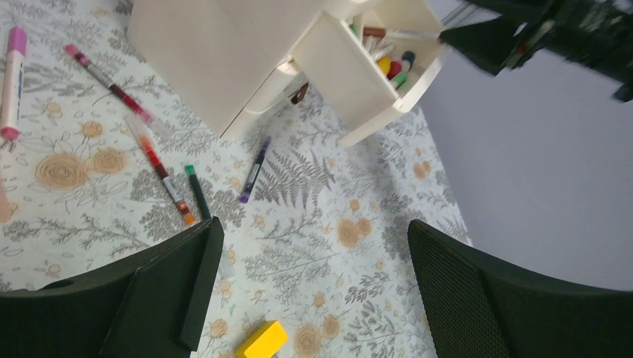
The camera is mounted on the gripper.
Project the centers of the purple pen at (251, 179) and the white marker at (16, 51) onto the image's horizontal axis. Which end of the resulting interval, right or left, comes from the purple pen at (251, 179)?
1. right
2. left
1. right

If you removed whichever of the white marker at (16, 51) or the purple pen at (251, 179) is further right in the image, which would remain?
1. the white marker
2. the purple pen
1. the white marker

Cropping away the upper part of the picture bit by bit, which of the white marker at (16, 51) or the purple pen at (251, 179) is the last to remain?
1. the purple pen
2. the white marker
1. the purple pen

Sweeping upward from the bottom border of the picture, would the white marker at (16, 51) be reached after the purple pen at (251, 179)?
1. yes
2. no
1. yes

